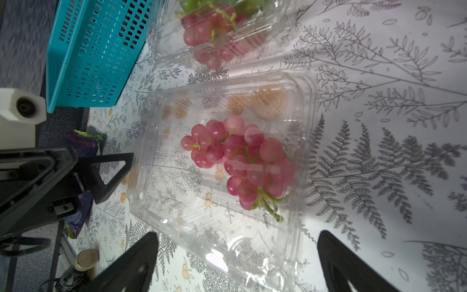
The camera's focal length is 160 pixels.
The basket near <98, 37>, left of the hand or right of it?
Left
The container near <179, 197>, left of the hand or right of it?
Left
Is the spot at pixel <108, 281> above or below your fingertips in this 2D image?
Below
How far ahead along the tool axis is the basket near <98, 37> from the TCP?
About 28.1 cm
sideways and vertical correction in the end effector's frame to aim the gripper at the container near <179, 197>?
Left: 8.4 cm, down: 8.0 cm
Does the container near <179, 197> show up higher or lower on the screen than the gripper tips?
Higher
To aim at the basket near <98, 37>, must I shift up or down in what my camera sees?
Up
